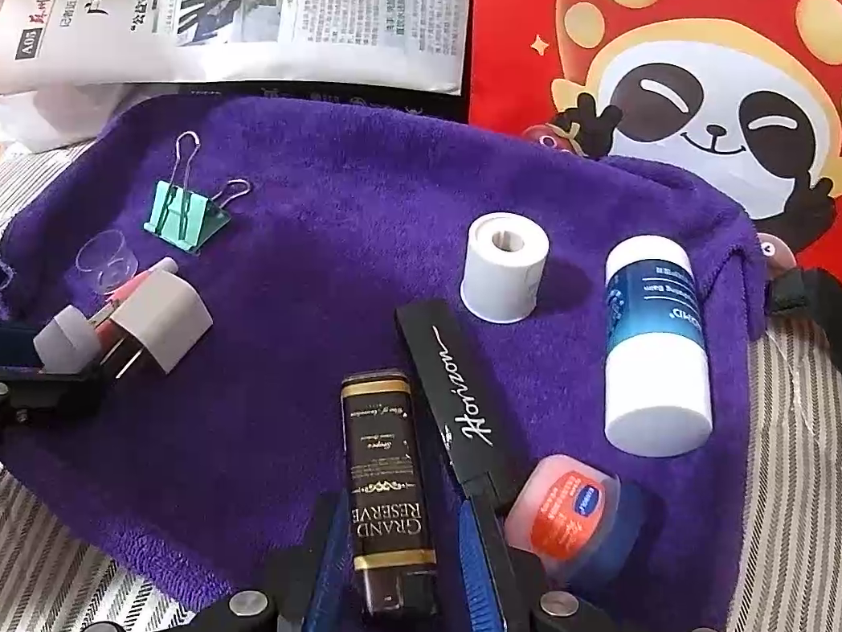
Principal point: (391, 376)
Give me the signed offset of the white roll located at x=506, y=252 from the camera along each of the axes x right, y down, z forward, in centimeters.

(3.8, -4.8, 17.5)

